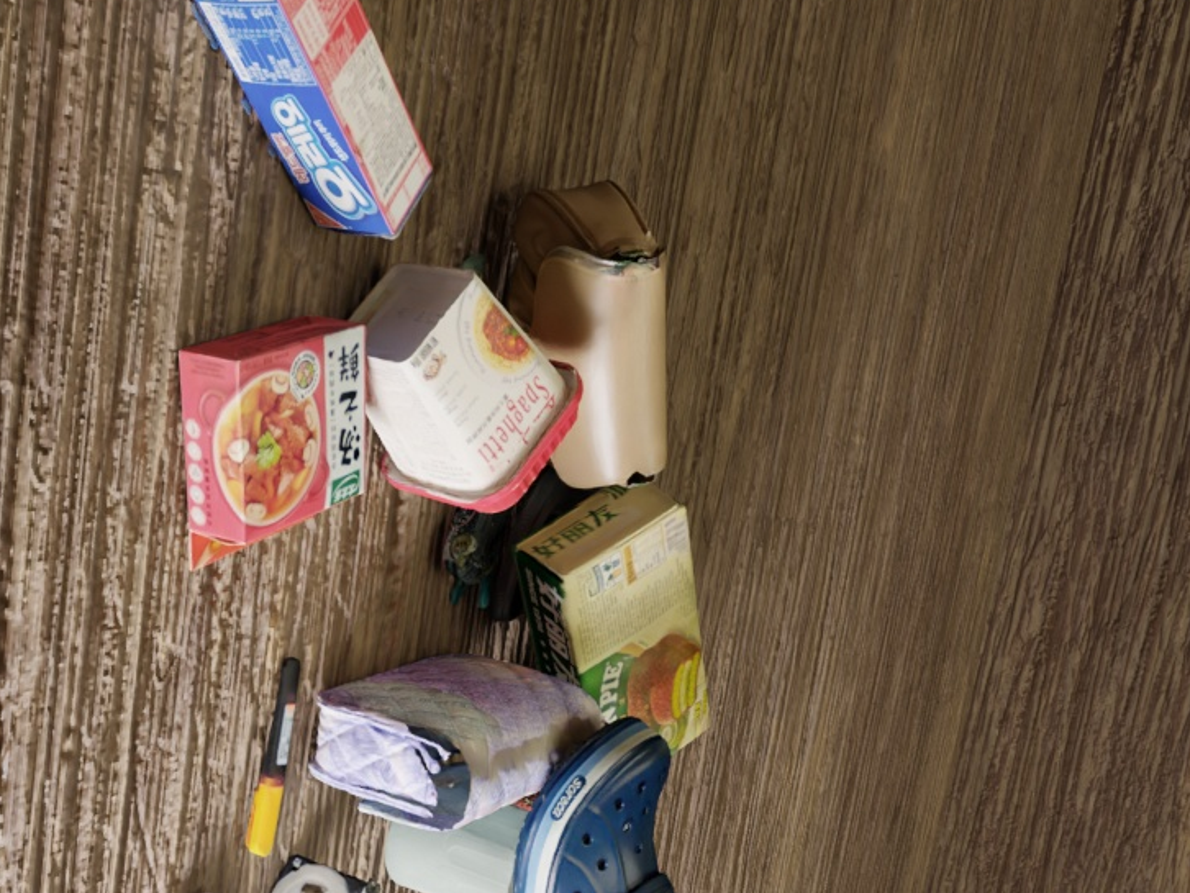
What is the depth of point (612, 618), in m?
1.085
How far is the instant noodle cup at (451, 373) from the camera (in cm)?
91.7
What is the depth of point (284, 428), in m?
0.817
